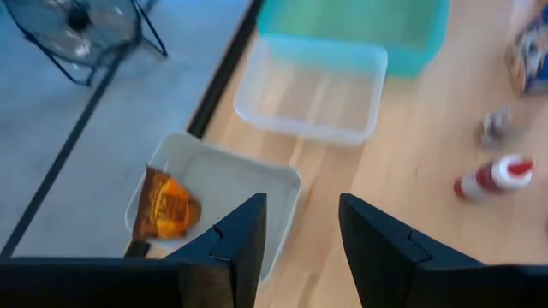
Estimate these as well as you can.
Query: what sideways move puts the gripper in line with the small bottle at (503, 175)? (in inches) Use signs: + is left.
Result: -8.2
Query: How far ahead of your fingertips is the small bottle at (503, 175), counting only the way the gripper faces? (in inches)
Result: 5.8
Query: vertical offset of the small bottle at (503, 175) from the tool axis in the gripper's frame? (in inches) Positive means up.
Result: -2.0
